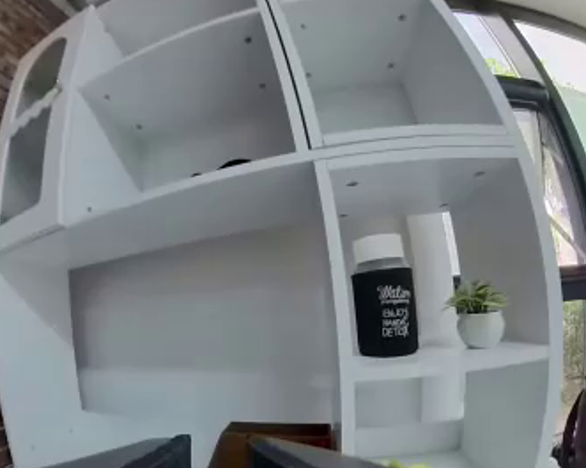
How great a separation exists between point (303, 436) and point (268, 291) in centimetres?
32.3

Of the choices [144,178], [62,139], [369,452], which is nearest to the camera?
[62,139]

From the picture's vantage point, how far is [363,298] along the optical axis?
340 millimetres

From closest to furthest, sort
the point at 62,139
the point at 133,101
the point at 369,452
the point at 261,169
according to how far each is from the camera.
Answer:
1. the point at 261,169
2. the point at 62,139
3. the point at 369,452
4. the point at 133,101

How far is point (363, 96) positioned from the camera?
25.26 inches

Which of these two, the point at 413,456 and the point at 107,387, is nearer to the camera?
the point at 413,456

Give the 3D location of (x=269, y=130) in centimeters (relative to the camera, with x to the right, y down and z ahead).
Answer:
(-4.7, -24.3, 63.6)

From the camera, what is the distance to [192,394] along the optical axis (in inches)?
21.42

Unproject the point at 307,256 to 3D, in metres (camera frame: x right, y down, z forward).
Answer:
(0.033, 0.049, 0.618)

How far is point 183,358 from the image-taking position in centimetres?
56.9

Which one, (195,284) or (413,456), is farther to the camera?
(195,284)

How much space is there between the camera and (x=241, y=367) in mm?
560

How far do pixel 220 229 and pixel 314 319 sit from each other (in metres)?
0.284

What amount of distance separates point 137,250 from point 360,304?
500 mm

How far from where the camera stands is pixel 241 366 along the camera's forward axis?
1.842ft

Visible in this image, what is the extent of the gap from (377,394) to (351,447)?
0.343 m

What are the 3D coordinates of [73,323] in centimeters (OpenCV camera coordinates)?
(-66.0, 24.4, 60.0)

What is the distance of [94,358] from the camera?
0.573 m

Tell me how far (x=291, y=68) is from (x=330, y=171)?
172 mm

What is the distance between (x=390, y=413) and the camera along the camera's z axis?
0.523 meters

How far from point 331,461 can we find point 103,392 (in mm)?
819

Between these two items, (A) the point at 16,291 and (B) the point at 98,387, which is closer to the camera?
(A) the point at 16,291

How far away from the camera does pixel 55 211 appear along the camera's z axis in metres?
0.340
